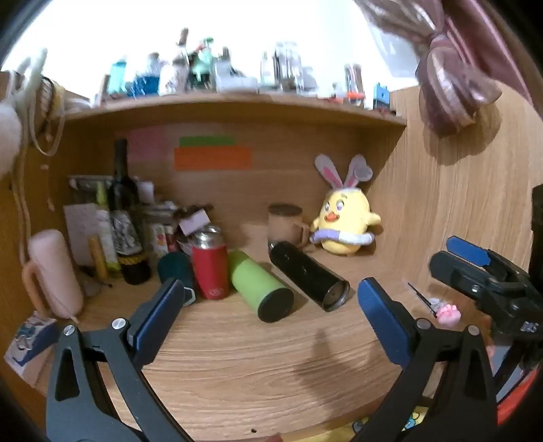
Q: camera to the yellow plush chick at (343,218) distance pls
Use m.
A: 0.494 meters
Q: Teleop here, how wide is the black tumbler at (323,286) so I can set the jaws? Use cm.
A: 5.7 centimeters
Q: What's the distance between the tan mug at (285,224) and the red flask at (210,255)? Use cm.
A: 23.8 centimeters
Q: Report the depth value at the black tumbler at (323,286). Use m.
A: 0.322 meters
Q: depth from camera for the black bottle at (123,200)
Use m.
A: 0.314 meters
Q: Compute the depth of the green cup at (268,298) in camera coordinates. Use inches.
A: 11.3 inches
